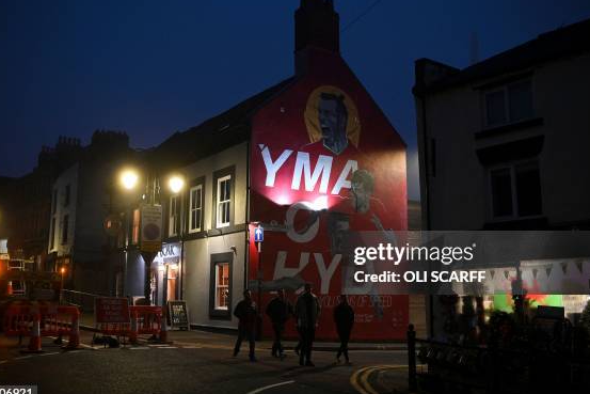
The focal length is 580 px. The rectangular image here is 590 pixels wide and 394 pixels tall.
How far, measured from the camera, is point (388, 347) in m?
20.9

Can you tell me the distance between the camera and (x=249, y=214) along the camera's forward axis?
23.1 metres

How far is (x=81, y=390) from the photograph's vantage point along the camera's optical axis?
373 inches

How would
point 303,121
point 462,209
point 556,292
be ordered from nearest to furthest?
point 556,292, point 462,209, point 303,121

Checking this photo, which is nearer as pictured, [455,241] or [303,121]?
[455,241]

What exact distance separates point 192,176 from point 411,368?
1893cm

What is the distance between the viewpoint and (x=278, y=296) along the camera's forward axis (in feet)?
55.5

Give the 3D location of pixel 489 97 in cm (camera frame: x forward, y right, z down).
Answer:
(1561, 517, -264)

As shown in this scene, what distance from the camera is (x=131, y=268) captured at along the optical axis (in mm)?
33983

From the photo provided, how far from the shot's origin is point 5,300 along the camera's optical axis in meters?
21.6

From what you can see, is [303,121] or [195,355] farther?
[303,121]

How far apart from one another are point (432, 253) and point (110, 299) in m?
9.29

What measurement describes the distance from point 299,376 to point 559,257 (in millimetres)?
6414

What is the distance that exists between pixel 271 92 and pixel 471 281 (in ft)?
49.7

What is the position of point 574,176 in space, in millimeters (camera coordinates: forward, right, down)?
(13359, 6336, -461)

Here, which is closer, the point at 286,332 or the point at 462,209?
the point at 462,209

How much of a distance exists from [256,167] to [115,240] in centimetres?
1701

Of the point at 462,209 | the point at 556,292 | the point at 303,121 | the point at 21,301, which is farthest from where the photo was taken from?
the point at 303,121

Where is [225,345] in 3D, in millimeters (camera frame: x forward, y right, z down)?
(18797, -2235, 4774)

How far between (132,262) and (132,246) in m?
1.02

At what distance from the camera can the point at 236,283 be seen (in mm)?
23389

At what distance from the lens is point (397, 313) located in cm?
2580

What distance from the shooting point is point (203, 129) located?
31.4 meters
